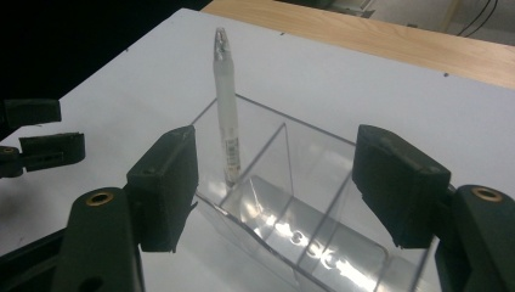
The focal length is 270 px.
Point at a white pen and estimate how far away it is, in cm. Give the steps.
Location: (225, 114)
Endpoints: (220, 28), (232, 187)
Size in the image = √((232 − 220)² + (187 − 28)²) = 159 px
Actual size ≈ 9.7 cm
Distance = focal length × actual size ÷ size in the image = 270 × 9.7 ÷ 159 = 16.5 cm
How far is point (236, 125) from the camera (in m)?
0.159
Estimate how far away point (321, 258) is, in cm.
19.0
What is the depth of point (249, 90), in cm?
30.7
